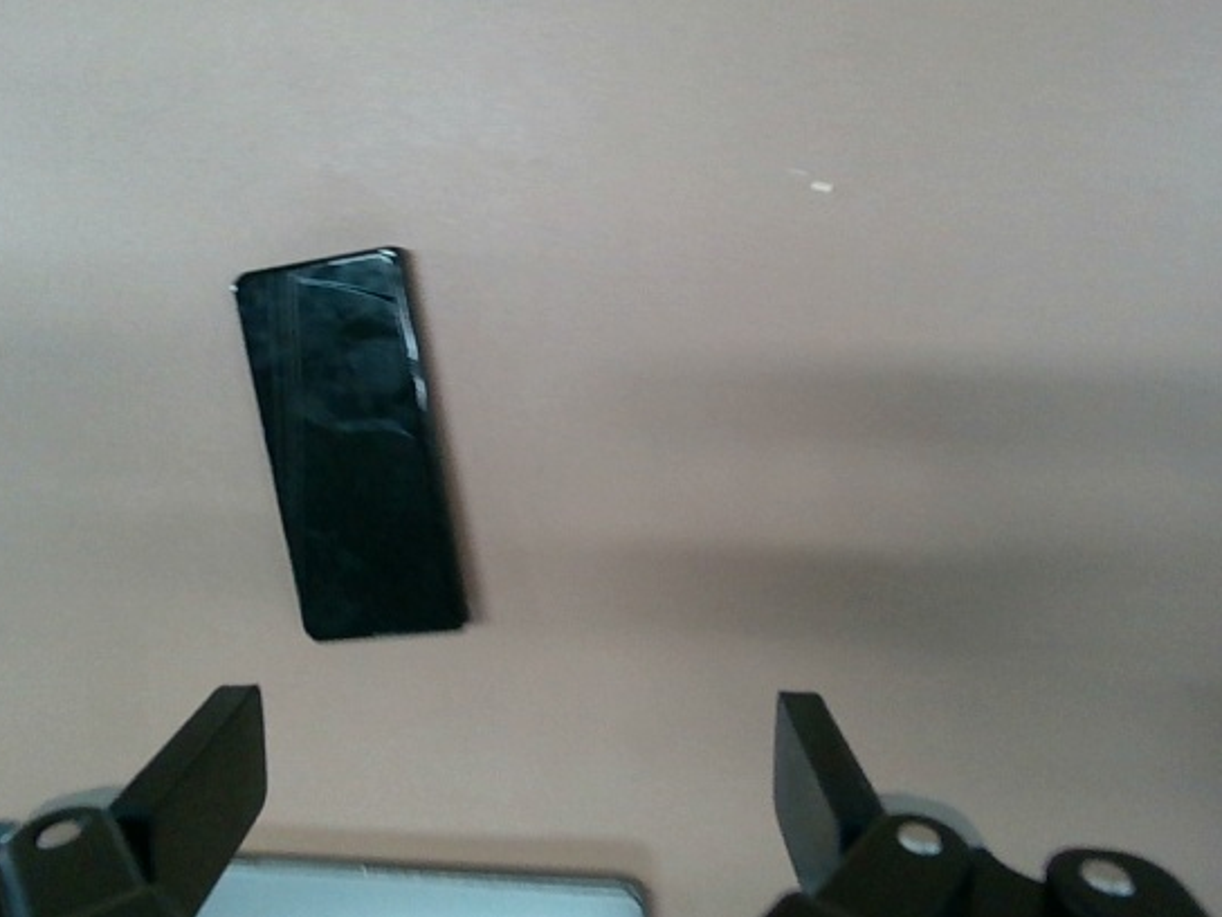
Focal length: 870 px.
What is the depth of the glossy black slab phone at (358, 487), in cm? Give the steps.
Actual span ≈ 15.8 cm
Edge pixels: (317, 262), (385, 633)
Span in pixels = √((385 − 317)² + (633 − 262)²) = 377 px
Distance from the camera = focal length × actual span ÷ span in pixels = 870 × 15.8 ÷ 377 = 36.5 cm
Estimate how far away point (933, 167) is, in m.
0.311
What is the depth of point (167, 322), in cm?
36.3
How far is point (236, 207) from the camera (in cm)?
35.0
